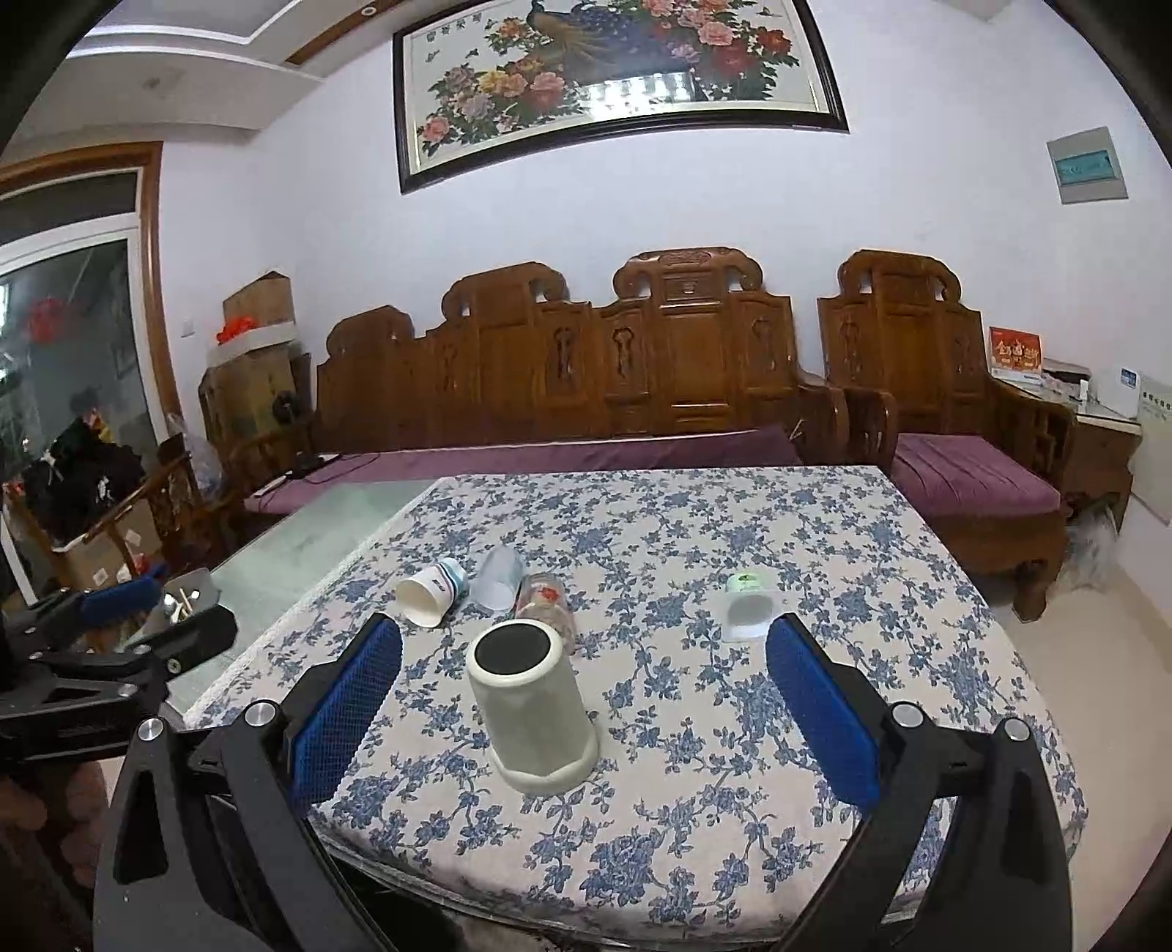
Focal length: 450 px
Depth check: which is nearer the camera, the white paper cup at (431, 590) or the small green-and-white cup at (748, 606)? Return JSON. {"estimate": "small green-and-white cup"}
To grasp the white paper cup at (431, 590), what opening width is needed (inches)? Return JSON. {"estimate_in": 2.6}
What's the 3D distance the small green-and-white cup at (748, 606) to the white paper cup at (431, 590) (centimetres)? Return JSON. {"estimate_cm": 36.6}
